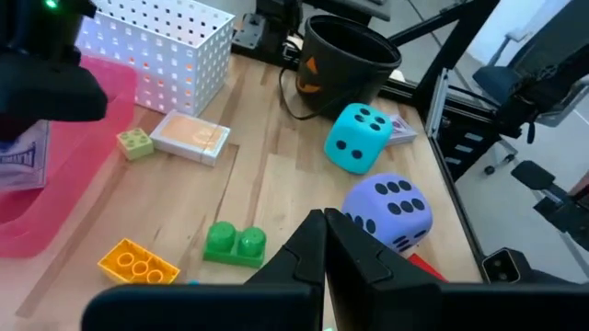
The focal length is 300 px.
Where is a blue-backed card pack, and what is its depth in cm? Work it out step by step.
Pixel: (23, 152)
Endpoints: (24, 132), (24, 189)
Size in pixels = 189 - 132 = 57 px
Physical size ≈ 5.9 cm
Distance = focal length * physical size / size in pixels = 300 * 5.9 / 57 = 31.1 cm
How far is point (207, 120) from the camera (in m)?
0.47
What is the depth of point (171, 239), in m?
0.32
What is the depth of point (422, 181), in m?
0.51
